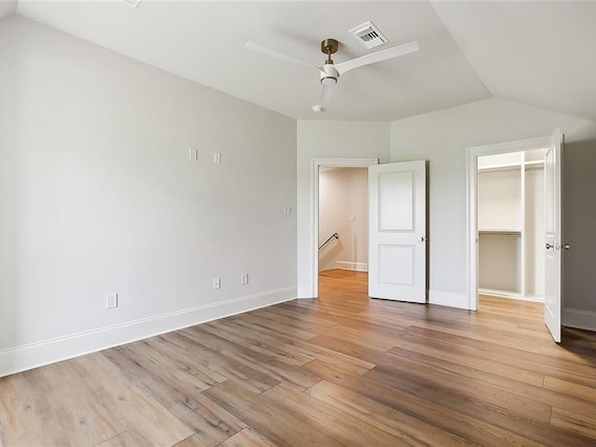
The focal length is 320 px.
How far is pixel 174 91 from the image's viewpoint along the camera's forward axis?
3389 mm

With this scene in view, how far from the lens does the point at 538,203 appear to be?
4.57 meters

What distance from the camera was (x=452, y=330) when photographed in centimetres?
330

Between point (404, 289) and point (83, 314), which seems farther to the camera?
point (404, 289)

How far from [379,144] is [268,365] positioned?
365 centimetres

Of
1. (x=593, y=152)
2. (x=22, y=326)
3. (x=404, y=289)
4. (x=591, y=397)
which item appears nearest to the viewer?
(x=591, y=397)

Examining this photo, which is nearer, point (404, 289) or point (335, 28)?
point (335, 28)

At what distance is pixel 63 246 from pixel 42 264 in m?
0.20

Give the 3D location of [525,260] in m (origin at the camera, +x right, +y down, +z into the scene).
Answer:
(3.34, 0.55, 4.63)

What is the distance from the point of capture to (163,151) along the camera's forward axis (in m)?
3.30

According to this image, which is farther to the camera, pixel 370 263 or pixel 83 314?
pixel 370 263

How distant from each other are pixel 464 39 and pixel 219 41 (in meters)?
2.02

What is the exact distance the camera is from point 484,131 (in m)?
4.01

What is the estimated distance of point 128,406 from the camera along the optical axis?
76.7 inches

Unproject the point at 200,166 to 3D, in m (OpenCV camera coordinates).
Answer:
(-1.11, -0.65, 3.63)

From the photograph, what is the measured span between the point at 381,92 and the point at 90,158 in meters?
3.11

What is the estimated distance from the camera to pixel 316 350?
2.77m

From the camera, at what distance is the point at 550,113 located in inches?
140

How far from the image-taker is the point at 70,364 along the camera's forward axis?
2544mm

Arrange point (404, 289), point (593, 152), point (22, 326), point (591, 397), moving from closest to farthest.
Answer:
1. point (591, 397)
2. point (22, 326)
3. point (593, 152)
4. point (404, 289)

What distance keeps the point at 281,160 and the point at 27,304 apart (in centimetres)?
320

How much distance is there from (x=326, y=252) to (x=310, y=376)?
5.66 metres

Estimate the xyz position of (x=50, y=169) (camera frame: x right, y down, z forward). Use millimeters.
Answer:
(-2018, -442, 2611)
